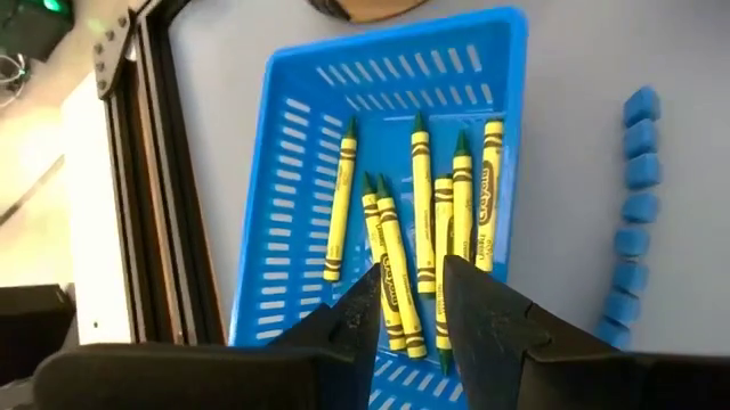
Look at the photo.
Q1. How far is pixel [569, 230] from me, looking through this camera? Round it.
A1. 6 inches

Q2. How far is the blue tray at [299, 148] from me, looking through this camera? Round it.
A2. 7 inches

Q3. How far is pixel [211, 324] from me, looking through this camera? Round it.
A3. 10 inches

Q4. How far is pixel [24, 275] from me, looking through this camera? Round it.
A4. 101 inches

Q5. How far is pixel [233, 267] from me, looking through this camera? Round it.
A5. 10 inches

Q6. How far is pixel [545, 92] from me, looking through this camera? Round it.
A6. 6 inches

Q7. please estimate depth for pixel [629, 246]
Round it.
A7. 5 inches

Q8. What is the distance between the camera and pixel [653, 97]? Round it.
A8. 5 inches

